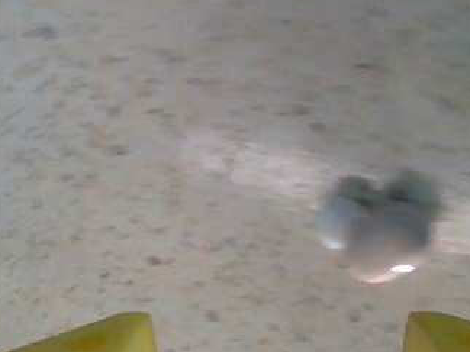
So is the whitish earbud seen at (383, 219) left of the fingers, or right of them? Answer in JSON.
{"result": "right"}

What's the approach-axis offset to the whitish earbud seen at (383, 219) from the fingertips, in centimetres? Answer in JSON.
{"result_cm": 4}

